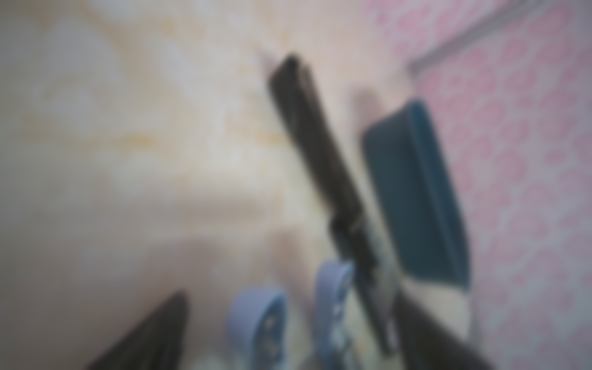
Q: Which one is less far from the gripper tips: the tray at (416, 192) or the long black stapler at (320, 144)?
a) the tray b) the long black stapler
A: b) the long black stapler
